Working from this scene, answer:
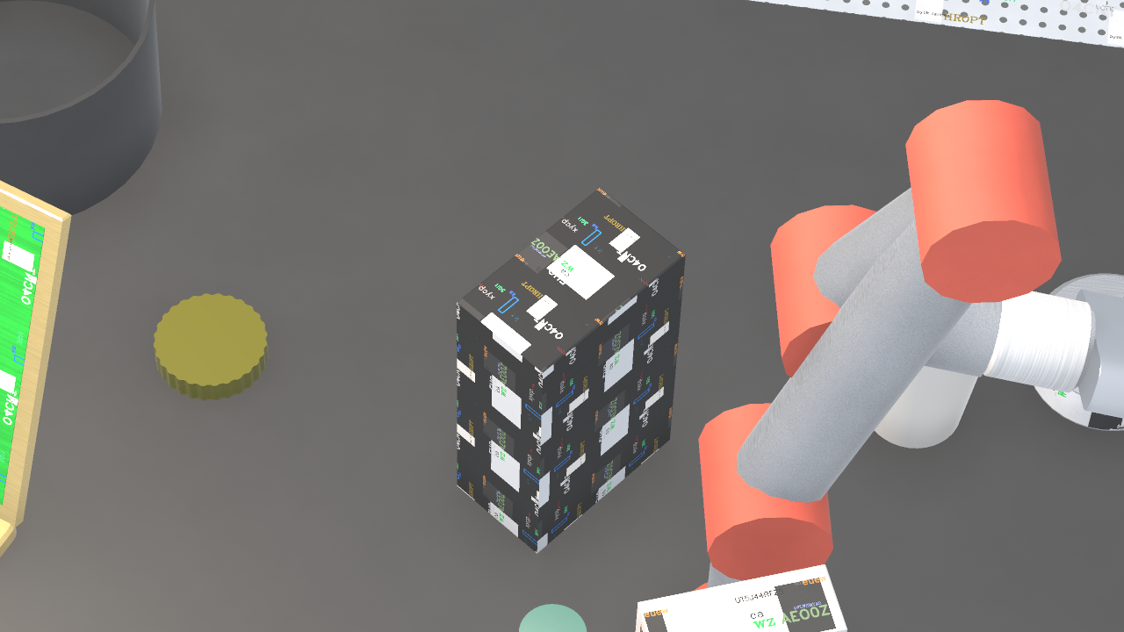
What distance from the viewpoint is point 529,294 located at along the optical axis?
5.756ft

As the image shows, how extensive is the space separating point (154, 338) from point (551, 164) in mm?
248

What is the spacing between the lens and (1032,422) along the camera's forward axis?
6.298ft

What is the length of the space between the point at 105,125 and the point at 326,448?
21.8cm

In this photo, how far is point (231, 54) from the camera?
2.055 metres

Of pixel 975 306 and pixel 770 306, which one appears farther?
pixel 770 306

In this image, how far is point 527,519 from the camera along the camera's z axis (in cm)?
184.6

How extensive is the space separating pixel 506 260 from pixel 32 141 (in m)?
0.267

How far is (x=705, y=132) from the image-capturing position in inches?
79.92

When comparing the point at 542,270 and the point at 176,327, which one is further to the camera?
the point at 176,327

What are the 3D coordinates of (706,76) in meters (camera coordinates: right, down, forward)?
(0.083, -0.137, 2.054)

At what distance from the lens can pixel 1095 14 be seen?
3324mm

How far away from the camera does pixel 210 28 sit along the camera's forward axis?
2066 millimetres

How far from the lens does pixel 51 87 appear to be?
203.3cm

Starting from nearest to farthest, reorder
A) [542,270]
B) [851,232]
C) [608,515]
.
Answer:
[851,232] → [542,270] → [608,515]

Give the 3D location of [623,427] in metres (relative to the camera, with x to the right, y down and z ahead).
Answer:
(0.032, 0.057, 1.847)

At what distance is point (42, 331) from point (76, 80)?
291 millimetres
